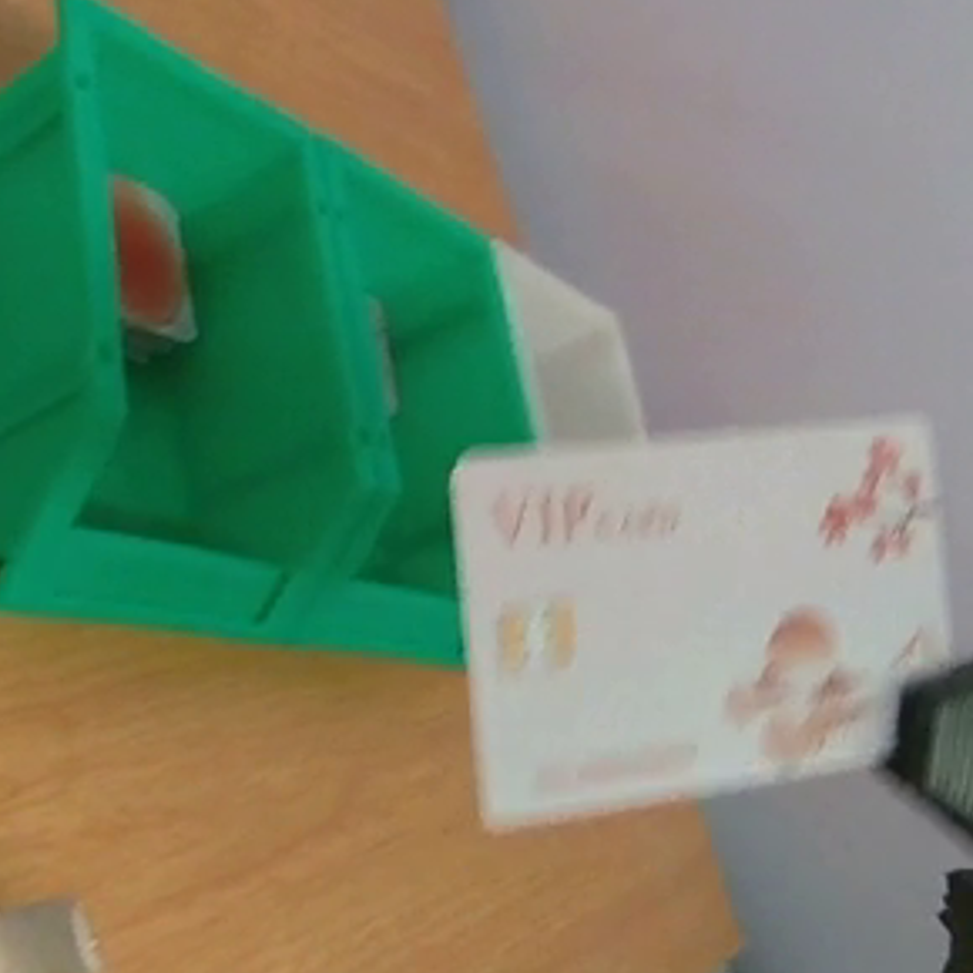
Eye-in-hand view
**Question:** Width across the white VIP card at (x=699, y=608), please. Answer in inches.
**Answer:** About 2.1 inches.

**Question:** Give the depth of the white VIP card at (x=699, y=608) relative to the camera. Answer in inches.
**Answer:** 7.8 inches.

